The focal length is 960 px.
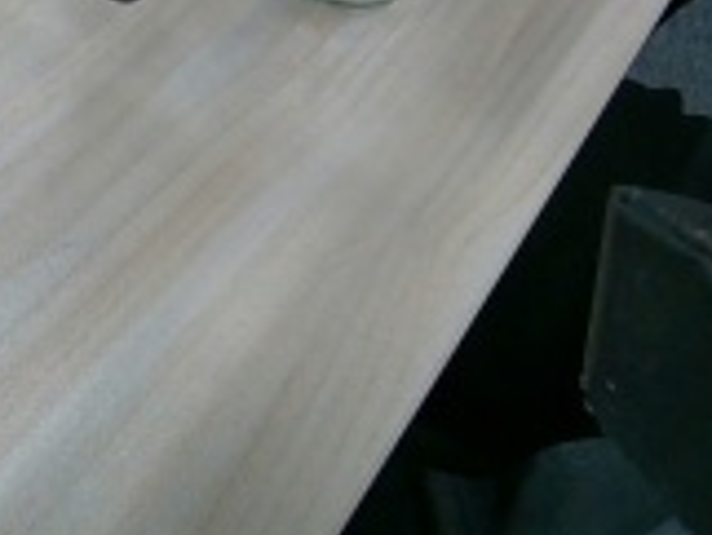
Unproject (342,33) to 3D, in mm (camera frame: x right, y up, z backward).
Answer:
(-3, 45, -185)

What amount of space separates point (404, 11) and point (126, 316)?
0.086 meters

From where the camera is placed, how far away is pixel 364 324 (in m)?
0.156

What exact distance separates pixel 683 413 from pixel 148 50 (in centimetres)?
11.7

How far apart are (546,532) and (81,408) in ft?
0.416

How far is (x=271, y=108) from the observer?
0.566 ft

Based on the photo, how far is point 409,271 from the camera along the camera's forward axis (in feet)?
0.533

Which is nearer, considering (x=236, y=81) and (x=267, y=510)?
(x=267, y=510)

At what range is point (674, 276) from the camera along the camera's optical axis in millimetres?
91

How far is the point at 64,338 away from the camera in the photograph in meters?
0.142

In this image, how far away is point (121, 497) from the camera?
134 mm

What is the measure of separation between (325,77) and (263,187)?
0.028 meters

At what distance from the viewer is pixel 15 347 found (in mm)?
140

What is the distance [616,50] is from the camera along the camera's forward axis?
19.8 cm

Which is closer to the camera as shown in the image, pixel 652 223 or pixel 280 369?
pixel 652 223

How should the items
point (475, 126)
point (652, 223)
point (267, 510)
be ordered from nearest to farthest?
point (652, 223) < point (267, 510) < point (475, 126)

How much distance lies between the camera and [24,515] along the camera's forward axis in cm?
12.9

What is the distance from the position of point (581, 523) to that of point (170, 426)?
121 millimetres

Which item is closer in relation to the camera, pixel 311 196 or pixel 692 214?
pixel 692 214

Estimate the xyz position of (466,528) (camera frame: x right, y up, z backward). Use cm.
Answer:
(2.4, -5.9, -23.4)

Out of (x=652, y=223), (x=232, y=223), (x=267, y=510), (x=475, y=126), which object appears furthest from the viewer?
(x=475, y=126)

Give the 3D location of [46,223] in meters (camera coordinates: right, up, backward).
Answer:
(-0.050, 0.007, -0.151)

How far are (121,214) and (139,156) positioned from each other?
1.2cm
